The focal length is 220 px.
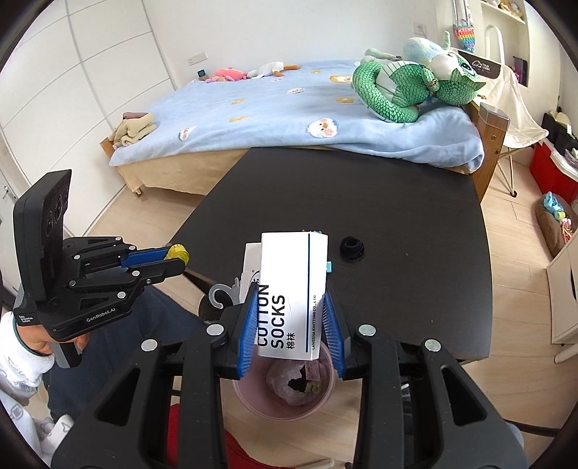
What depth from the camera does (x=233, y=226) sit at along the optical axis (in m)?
0.41

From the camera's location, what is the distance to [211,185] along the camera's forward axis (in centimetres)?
85.2

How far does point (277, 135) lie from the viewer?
56.4 centimetres

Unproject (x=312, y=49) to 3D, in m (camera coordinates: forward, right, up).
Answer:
(1.157, 0.170, 1.297)

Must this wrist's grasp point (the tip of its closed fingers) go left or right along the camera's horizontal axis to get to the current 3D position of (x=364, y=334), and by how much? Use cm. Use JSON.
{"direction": "right", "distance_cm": 2.7}

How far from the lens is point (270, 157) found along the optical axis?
54.5 cm

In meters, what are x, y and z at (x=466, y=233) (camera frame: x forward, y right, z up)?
(0.289, 0.303, 0.000)

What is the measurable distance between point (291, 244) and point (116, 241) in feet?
0.62

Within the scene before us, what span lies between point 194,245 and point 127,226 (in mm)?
1212

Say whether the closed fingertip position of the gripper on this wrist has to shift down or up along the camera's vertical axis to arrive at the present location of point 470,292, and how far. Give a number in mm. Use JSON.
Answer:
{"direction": "down", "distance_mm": 47}

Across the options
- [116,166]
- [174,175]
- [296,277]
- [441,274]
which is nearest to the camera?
[296,277]

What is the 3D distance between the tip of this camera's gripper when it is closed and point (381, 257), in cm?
22.1

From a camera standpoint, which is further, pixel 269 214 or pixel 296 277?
pixel 269 214

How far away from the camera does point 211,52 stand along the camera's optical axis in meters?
1.39

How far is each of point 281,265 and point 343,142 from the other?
468 mm

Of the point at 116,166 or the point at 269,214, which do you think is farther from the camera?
the point at 116,166

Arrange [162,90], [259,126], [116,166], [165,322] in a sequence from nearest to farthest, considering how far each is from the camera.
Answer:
[165,322]
[259,126]
[116,166]
[162,90]

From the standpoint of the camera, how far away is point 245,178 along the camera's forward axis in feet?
1.66

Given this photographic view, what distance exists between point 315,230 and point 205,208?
255 millimetres

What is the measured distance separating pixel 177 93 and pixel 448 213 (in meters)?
1.86

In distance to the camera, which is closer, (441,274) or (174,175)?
(441,274)

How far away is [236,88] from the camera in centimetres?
117.7

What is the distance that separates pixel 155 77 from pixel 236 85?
1.14 m

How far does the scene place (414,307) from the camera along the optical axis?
0.804 ft

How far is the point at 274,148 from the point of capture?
57.3cm

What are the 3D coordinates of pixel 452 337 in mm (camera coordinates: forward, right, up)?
(202, 209, -132)

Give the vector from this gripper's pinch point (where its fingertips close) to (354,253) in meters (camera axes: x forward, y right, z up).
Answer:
(0.176, 0.093, 0.009)
